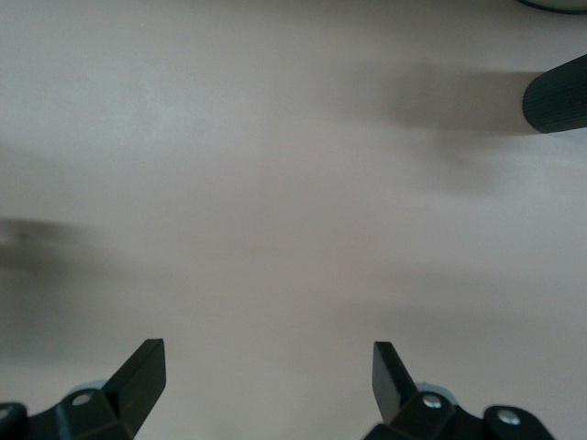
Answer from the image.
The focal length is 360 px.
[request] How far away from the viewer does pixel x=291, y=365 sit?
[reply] 24.6 inches
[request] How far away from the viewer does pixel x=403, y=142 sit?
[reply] 22.4 inches
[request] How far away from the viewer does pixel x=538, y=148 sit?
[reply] 22.2 inches
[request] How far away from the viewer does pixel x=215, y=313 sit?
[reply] 24.3 inches
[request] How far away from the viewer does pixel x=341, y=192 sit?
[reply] 22.9 inches
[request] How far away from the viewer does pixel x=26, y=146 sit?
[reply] 23.0 inches
